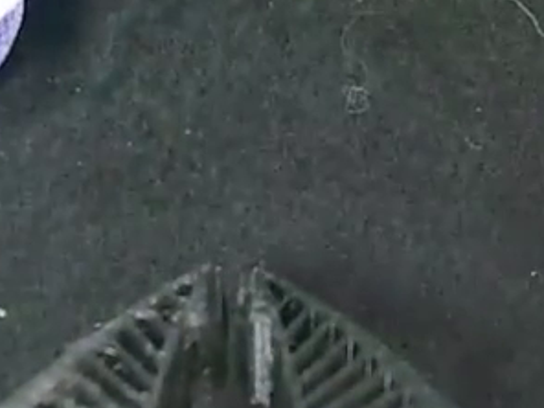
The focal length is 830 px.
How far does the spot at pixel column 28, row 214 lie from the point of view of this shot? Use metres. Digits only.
0.159
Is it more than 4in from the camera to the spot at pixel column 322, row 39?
yes
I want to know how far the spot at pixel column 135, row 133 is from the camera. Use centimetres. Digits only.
16.3
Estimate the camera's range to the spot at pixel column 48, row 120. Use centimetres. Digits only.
16.2
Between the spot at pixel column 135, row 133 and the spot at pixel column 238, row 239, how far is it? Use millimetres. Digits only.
29
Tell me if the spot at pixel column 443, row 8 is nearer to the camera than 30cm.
yes
